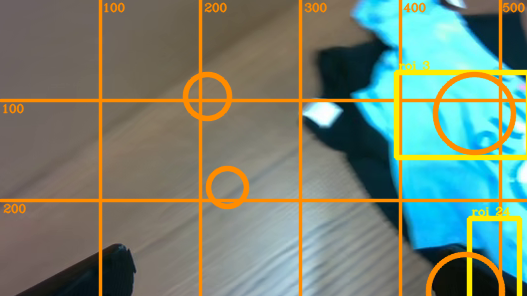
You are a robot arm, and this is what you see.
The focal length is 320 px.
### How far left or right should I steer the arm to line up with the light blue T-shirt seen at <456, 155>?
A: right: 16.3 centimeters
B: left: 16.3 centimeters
A

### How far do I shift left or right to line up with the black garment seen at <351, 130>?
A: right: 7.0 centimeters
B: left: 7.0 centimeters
A

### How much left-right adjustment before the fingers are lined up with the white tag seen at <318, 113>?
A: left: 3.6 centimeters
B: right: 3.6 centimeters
B

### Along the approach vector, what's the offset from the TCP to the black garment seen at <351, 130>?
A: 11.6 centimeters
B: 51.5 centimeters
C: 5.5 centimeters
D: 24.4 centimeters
D

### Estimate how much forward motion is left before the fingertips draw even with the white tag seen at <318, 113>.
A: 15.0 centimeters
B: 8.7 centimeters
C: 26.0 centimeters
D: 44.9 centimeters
C

